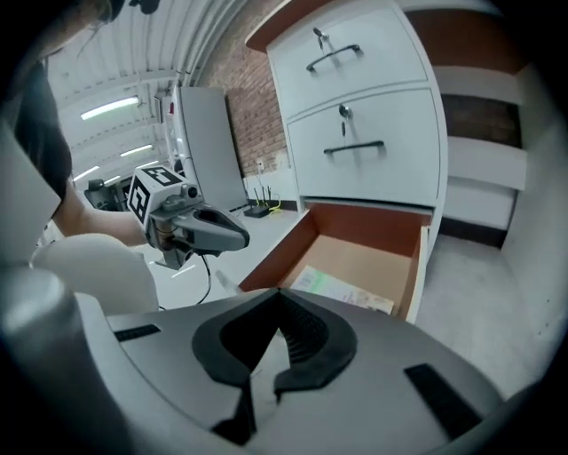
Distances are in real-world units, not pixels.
How far is the spot at (319, 173) away from the spot at (236, 190)? Answer: 140.2 cm
How far is the spot at (323, 275) away from the spot at (321, 307)? Answer: 24.4 cm
How far is the spot at (366, 283) away from the spot at (232, 161)? Answer: 161.6 cm
Estimate the camera's range to the spot at (319, 173). Answer: Around 28.5 cm.
Tell me the distance from the viewpoint to the spot at (321, 307). Answer: The spot at (321, 307) sits about 7.1 cm away.
Quick one: the spot at (366, 283) or the spot at (236, 190), which is farther out from the camera? Answer: The spot at (236, 190) is the farther one.
Who's closer to the camera, the spot at (232, 161) or the spot at (323, 275)? Answer: The spot at (323, 275) is nearer.
Depth estimate for the spot at (173, 299), please. Answer: That's 43.5 cm.
